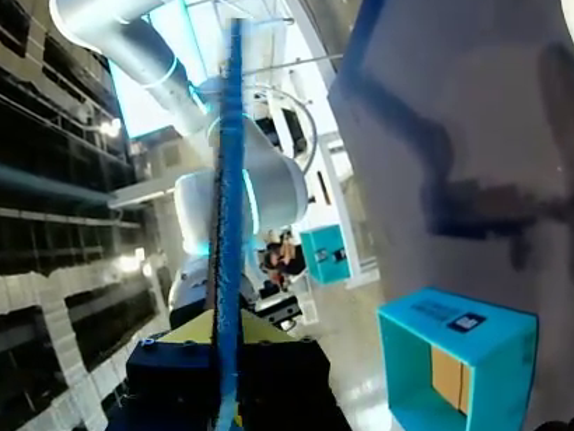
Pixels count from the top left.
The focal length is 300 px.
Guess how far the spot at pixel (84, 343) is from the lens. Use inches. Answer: Roughly 176 in from the viewpoint.
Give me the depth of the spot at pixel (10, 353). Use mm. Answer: 2658 mm from the camera.
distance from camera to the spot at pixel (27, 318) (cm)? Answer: It's roughly 322 cm from the lens.
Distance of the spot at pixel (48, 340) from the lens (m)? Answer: Maybe 3.55 m.
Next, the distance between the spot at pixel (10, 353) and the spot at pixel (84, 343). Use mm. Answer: 1869 mm or so.
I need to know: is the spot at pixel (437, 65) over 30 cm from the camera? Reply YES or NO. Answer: YES
